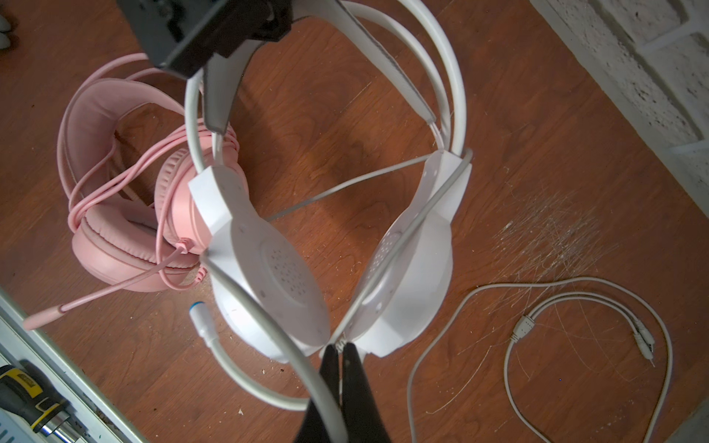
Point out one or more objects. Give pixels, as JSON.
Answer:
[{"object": "earcups", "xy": [283, 276]}]

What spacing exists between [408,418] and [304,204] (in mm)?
290

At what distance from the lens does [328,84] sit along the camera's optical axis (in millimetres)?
309

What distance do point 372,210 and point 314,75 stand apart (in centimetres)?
17.2

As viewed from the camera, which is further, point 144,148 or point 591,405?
point 591,405

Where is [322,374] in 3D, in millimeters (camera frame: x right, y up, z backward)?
(-5, -45, -76)

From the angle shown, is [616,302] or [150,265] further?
[616,302]

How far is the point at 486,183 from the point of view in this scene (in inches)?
12.49

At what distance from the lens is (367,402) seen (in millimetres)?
66

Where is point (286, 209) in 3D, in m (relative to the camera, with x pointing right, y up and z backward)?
(-0.066, 0.007, -0.308)

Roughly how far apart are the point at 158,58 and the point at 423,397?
397mm

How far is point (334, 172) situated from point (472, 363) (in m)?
0.292

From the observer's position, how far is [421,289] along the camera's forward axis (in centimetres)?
13.6

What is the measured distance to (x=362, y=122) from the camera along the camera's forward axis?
311mm

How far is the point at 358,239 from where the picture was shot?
1.028ft

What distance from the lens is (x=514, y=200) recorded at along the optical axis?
31.9 cm

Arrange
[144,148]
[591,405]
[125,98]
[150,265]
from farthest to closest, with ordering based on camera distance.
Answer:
[591,405]
[144,148]
[125,98]
[150,265]

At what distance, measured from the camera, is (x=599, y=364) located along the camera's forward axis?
32.6 cm
